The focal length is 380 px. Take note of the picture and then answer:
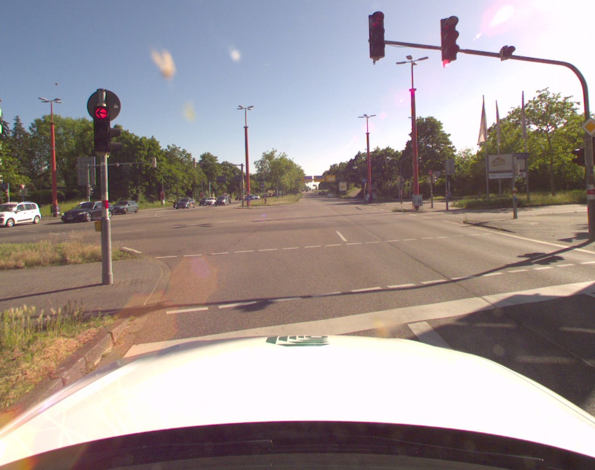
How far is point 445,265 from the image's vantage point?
8.05 m

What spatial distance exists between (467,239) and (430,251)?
121 inches

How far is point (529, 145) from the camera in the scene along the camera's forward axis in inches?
1505

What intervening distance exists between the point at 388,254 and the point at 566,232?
8.22 meters

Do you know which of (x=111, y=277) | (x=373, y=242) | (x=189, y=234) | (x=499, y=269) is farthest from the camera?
(x=189, y=234)

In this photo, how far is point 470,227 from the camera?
16170 millimetres

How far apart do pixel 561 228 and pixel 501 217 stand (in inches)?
259

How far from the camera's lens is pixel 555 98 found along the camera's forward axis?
115 feet

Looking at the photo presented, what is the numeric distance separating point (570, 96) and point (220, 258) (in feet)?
128

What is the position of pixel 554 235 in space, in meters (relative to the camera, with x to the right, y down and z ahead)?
(8.62, -0.01, 12.89)

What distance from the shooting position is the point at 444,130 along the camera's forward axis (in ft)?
218

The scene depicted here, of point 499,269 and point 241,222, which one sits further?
point 241,222

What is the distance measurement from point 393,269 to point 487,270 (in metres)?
1.77

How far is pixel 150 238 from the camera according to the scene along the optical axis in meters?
13.9

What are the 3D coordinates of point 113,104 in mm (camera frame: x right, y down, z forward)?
(-3448, -2398, 6776)

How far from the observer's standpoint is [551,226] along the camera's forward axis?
51.2 feet

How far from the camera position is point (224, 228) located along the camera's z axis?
17.4 meters

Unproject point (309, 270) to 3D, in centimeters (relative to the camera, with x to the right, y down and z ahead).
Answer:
(23, 69, 772)

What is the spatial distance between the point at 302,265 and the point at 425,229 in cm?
865

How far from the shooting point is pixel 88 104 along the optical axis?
22.0 feet

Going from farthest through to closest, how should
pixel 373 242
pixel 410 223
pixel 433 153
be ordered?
pixel 433 153 > pixel 410 223 > pixel 373 242

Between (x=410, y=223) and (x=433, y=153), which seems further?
(x=433, y=153)

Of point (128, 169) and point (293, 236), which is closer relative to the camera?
point (293, 236)
